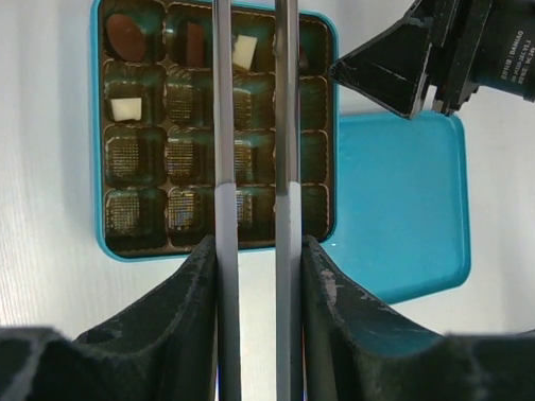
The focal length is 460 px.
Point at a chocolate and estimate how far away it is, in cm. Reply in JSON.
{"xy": [122, 32], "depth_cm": 30.9}
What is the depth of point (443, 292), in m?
0.488
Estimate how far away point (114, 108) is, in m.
0.308
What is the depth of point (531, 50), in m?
0.259
